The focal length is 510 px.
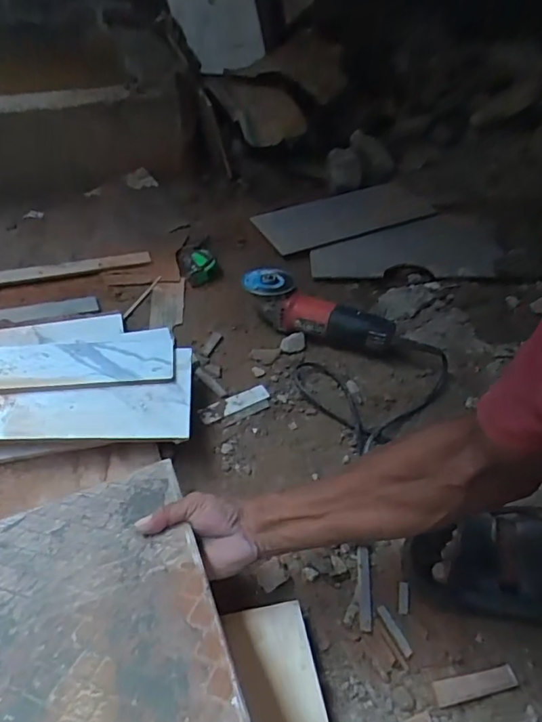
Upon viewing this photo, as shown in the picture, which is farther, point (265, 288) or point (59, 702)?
point (265, 288)

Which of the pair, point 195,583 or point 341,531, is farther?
point 341,531

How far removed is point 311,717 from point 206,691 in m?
0.196

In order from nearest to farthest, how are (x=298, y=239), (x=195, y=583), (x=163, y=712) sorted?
1. (x=163, y=712)
2. (x=195, y=583)
3. (x=298, y=239)

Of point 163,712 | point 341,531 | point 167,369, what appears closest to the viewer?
point 163,712

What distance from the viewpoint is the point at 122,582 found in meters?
0.433

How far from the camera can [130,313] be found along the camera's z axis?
903mm

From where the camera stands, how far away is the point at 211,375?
787 mm

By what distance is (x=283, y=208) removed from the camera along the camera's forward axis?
1.155 metres

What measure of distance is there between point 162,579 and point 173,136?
97.7 centimetres

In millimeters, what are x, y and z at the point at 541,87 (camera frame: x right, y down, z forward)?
(767, -777, 1432)

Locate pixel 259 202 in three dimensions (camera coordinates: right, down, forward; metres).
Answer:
(-0.027, -0.379, 1.210)

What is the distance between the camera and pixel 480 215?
3.807 ft

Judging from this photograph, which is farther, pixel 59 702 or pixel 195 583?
pixel 195 583

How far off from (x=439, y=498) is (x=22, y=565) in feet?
1.287

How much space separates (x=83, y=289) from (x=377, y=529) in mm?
712

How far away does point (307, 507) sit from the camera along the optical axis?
1.569ft

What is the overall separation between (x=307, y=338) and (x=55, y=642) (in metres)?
0.576

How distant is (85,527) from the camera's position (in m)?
0.511

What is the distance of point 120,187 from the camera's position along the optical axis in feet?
3.654

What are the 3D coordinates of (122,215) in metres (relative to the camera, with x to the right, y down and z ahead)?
(-0.324, -0.318, 1.102)

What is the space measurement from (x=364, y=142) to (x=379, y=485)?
1.069m

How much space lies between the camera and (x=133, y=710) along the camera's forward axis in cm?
33.0
